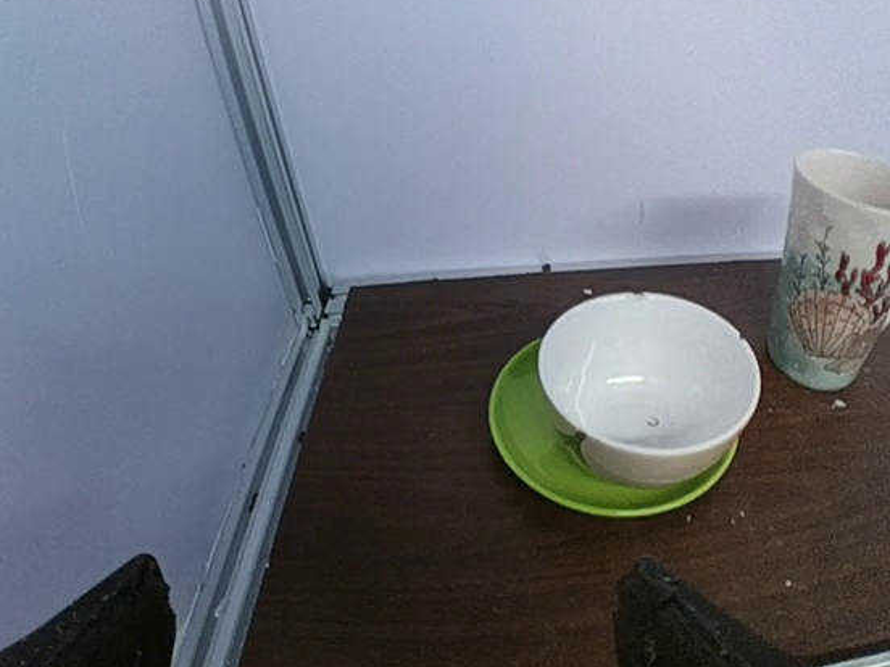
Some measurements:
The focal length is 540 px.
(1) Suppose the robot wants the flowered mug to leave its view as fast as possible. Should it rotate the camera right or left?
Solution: left
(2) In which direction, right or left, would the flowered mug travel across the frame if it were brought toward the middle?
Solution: left
